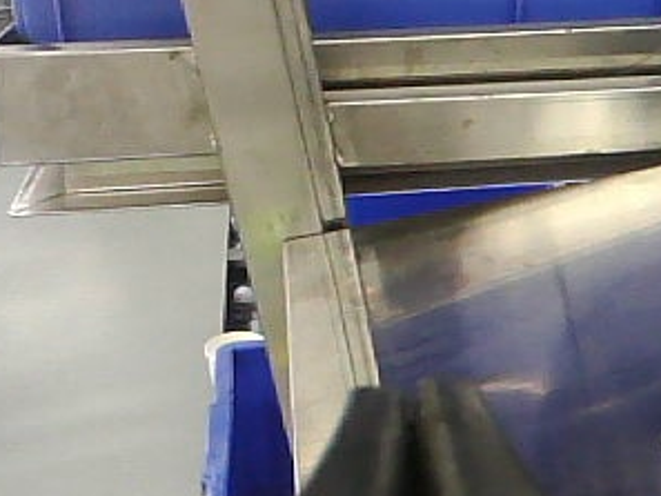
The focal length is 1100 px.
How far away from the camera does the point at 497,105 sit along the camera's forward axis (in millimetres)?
642

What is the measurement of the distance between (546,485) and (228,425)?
2.218 ft

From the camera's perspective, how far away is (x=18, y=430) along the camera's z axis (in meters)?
2.092

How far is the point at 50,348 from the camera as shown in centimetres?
238.1

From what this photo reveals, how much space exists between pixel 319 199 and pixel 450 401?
0.530 metres

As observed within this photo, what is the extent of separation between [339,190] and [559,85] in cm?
14.9

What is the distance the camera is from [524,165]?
657 millimetres

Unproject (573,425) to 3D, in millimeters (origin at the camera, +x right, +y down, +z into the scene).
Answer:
(93, 68, 418)

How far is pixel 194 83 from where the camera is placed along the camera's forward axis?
65.7 cm

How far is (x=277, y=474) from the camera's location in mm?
1193

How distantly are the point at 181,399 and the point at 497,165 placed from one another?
5.010ft

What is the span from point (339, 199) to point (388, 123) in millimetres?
53

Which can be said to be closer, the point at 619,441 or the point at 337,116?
the point at 619,441

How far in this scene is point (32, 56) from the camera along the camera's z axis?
0.651 m

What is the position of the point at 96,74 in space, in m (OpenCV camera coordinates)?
(-0.137, -0.103, 0.657)

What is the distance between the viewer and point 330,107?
2.091 ft

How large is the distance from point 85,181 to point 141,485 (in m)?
1.252

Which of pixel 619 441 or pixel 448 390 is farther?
pixel 619 441

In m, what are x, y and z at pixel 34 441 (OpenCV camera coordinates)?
(-0.526, 0.345, 2.051)

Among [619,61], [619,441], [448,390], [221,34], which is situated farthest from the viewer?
[619,61]

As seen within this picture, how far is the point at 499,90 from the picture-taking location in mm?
650

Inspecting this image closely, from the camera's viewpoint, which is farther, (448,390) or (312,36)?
(312,36)

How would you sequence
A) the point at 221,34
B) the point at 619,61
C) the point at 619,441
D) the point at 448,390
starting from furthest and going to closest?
the point at 619,61
the point at 221,34
the point at 619,441
the point at 448,390
